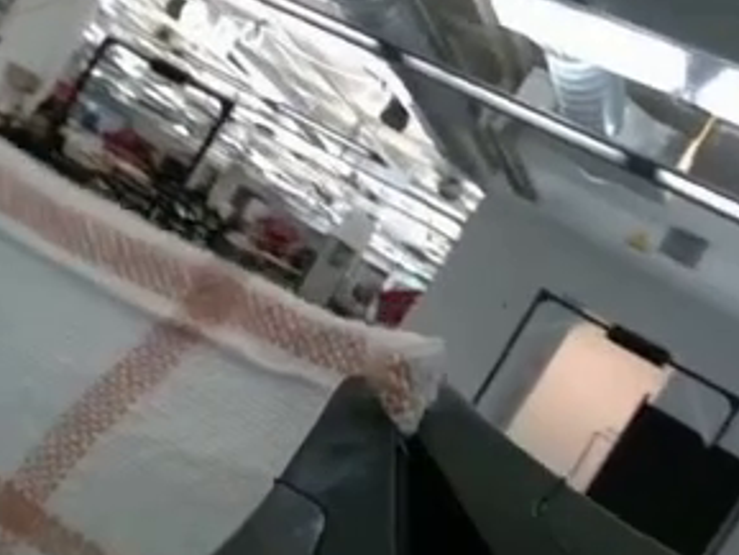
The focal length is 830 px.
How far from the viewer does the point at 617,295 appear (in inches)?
171.96

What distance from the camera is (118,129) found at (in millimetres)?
4277

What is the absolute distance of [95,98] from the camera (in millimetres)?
4265

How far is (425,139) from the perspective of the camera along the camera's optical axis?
4.684m

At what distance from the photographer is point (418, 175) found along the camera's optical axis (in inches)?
184.42

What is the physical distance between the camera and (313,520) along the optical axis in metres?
0.066

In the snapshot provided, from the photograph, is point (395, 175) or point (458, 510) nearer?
point (458, 510)

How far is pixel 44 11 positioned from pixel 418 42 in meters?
1.997

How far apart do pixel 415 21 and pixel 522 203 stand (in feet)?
3.719

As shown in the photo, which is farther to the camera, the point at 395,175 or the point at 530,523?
the point at 395,175

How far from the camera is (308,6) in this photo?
4.463 m

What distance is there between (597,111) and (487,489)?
4.224 m

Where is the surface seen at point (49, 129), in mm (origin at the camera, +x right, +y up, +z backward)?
(-1610, 746, -4041)

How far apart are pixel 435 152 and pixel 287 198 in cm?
87.6

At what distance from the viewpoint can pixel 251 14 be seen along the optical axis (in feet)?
15.458

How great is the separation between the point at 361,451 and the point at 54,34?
4696 mm

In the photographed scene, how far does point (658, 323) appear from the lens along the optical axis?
429.1 centimetres

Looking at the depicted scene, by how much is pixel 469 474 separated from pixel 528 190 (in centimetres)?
463.5

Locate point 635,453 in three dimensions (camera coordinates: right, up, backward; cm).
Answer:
(110.6, -74.0, -357.7)

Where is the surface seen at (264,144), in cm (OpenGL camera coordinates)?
(-61.6, 76.9, -476.4)
